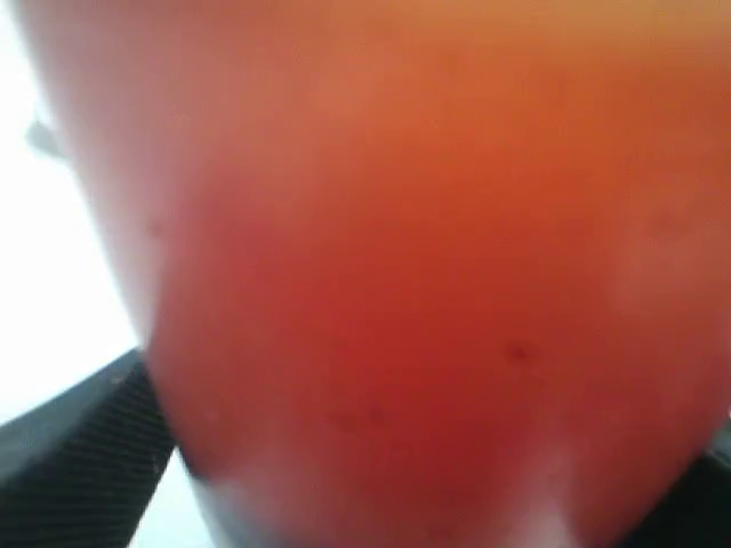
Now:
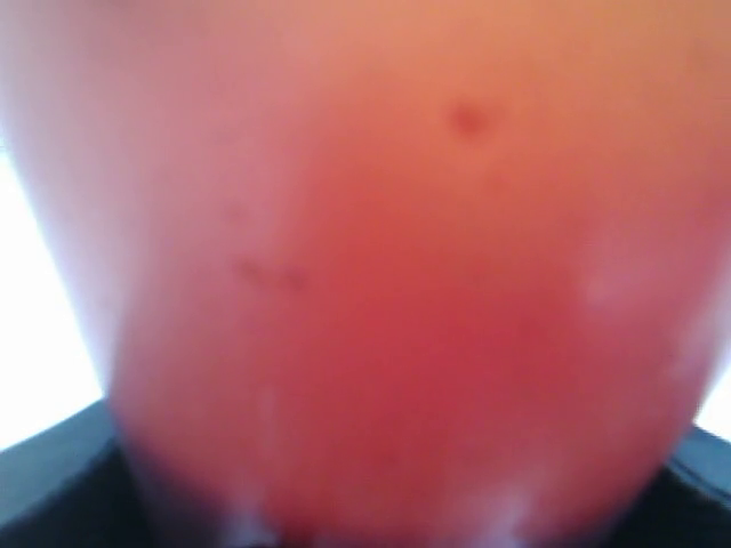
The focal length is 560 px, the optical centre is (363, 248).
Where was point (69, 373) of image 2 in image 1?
out of view
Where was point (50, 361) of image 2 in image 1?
out of view
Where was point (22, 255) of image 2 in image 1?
out of view
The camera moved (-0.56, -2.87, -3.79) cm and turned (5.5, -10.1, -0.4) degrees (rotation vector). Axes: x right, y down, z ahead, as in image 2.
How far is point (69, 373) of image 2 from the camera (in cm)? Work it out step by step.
Same point in image 1: out of view, so can't triangulate
Estimated depth ≈ 26.2 cm
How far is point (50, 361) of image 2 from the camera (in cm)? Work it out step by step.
Same point in image 1: out of view, so can't triangulate
Estimated depth ≈ 26.9 cm
